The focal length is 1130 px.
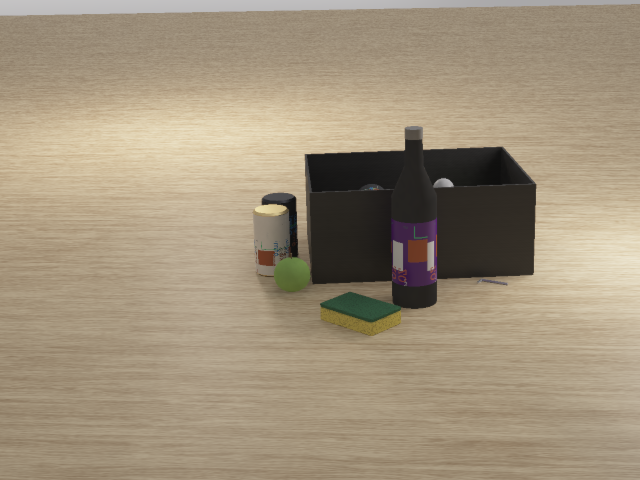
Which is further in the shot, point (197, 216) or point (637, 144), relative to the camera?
point (637, 144)

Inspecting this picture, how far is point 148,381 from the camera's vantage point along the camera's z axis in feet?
5.404

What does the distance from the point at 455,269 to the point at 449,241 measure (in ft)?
0.179

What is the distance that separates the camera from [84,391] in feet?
5.317

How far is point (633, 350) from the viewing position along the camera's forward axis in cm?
170.4

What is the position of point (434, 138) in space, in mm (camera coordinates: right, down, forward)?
(319, -283, 3143)

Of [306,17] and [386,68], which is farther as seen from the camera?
[306,17]

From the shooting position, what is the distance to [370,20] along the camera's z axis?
5874mm

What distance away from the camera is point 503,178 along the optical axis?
7.414 ft

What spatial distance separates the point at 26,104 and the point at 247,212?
1.634 metres

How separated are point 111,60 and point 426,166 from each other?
278.5 centimetres

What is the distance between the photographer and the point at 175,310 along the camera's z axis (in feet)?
6.303

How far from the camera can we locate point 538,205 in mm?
2472

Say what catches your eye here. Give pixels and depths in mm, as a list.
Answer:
- bottle (414, 230): 1854 mm
- sponge (360, 313): 1802 mm

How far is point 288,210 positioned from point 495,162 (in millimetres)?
478

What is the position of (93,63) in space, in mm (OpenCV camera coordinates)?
(-942, -734, 4696)

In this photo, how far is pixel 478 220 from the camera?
2004 mm

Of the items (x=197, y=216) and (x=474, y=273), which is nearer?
(x=474, y=273)
